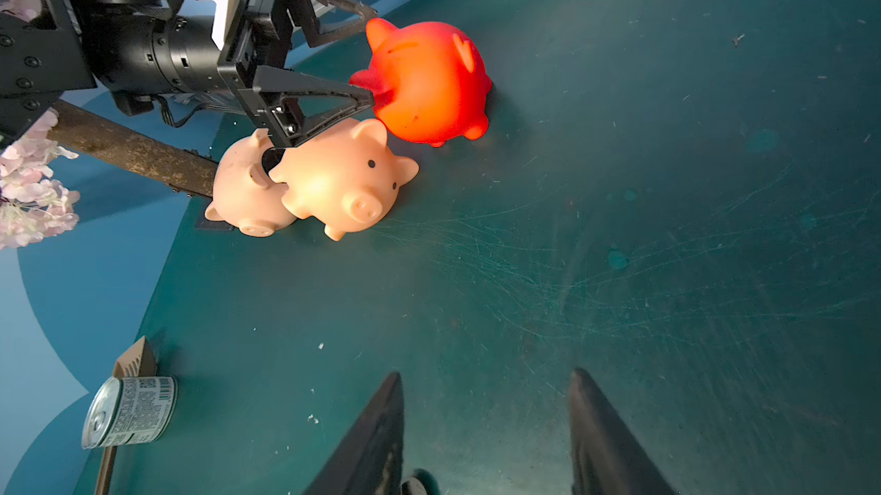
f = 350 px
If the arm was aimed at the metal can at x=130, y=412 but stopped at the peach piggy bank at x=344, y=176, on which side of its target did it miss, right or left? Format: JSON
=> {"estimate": "right"}
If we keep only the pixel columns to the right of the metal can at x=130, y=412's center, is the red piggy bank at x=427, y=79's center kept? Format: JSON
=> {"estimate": "yes"}
